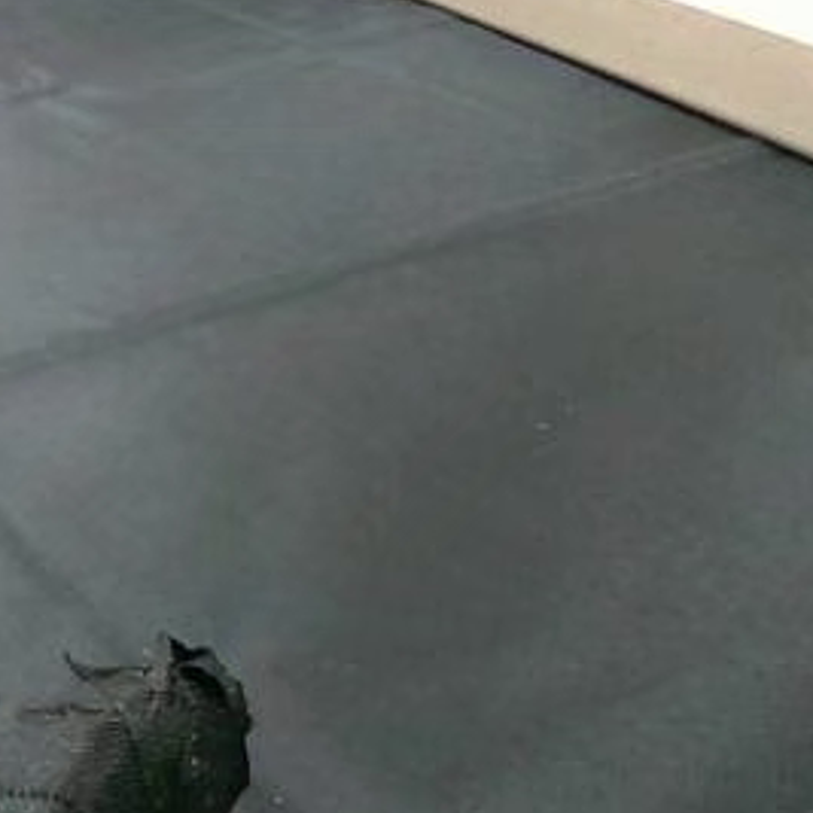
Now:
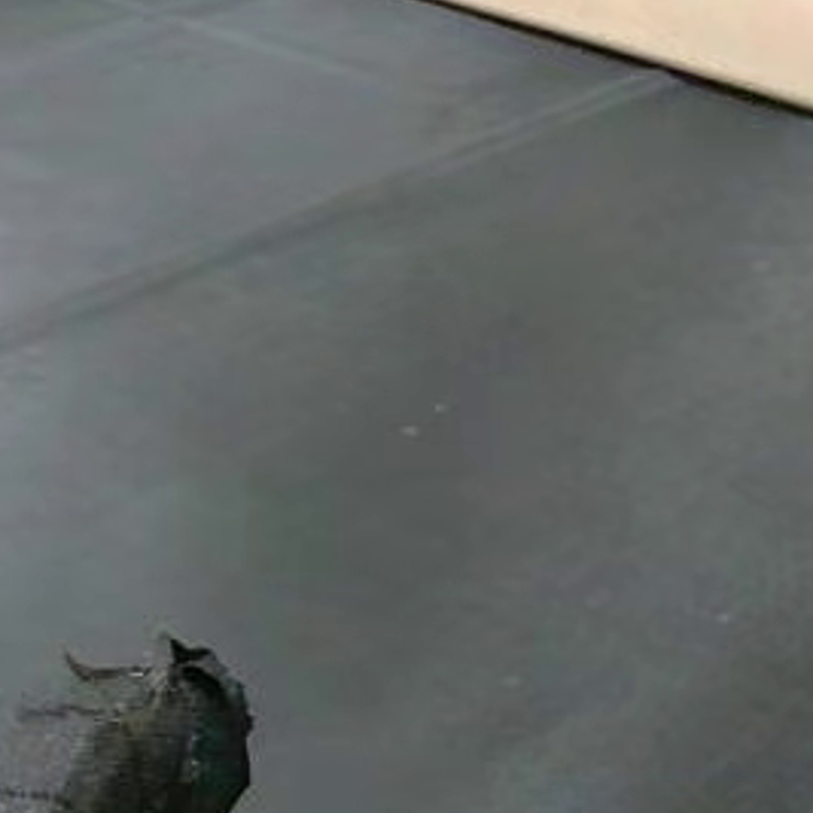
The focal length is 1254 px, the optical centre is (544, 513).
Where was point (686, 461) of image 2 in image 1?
[795, 474]
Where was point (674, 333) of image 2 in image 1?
[788, 363]
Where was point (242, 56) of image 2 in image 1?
[396, 89]
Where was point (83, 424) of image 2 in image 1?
[250, 395]
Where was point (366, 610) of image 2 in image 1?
[500, 573]
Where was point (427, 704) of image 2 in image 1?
[552, 655]
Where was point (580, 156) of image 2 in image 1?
[707, 202]
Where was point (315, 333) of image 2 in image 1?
[459, 336]
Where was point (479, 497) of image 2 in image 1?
[604, 488]
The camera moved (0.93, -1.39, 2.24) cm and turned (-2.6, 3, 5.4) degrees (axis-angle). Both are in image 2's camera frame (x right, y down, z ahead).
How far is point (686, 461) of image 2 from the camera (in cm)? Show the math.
In image 1: (795, 474)
Lens distortion: small
Without the rotation = (795, 474) rotated by (2.6, -3, -5.4) degrees = (721, 397)
Shift in y = 397 − 461 = -64 px
Pixels from centre = 397 − 513 = -116 px
Depth = (focal length × move down − pixels from centre × move ahead) ÷ shift = (1254 × (-1.39) − (-116) × 2.24) ÷ (-64) = (-1743.06 − (-259.84)) ÷ (-64) = -1483.22 ÷ (-64) = 23.2 cm
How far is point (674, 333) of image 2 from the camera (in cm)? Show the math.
In image 1: (788, 363)
Lens distortion: small
Without the rotation = (788, 363) rotated by (2.6, -3, -5.4) degrees = (704, 287)
Shift in y = 287 − 333 = -46 px
Pixels from centre = 287 − 513 = -226 px
Depth = (focal length × move down − pixels from centre × move ahead) ÷ shift = (1254 × (-1.39) − (-226) × 2.24) ÷ (-46) = (-1743.06 − (-506.24)) ÷ (-46) = -1236.82 ÷ (-46) = 26.9 cm
